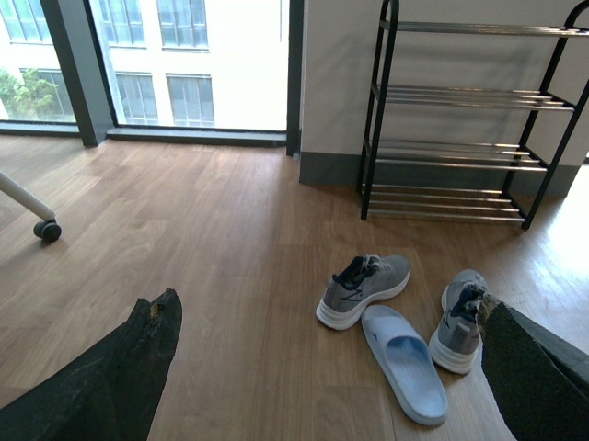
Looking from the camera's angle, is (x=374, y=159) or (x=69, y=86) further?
(x=69, y=86)

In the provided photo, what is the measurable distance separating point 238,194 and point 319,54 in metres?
0.493

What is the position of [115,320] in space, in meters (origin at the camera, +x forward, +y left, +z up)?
(0.748, 0.366, -0.193)

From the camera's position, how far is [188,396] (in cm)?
61.4

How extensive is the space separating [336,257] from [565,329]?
49.9cm

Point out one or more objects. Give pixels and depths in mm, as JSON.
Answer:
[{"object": "small caster wheel", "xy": [48, 230], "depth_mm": 973}]

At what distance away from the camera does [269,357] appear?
0.680 meters

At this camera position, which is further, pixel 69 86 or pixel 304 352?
pixel 69 86

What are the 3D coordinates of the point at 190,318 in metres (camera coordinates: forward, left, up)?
(0.750, 0.213, -0.189)

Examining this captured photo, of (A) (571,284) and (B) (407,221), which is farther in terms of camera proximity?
(B) (407,221)

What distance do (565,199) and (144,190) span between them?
4.564 ft

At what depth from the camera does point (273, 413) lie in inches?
23.29

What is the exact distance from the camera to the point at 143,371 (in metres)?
0.080

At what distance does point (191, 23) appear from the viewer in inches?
60.99

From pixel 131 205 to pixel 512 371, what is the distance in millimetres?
1221

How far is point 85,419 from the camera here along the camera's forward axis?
64 millimetres

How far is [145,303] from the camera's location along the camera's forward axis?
85 mm

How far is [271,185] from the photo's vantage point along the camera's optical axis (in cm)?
127.4
